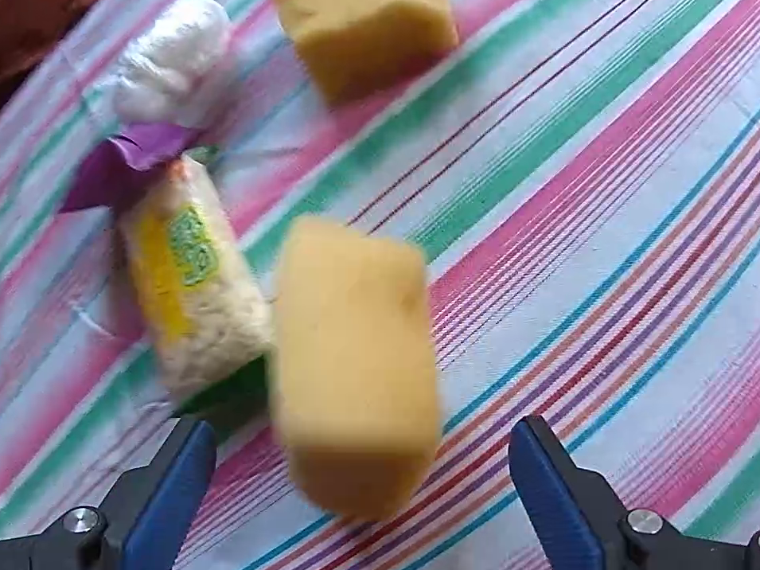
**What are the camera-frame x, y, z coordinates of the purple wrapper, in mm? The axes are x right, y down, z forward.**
(-100, -52, 184)

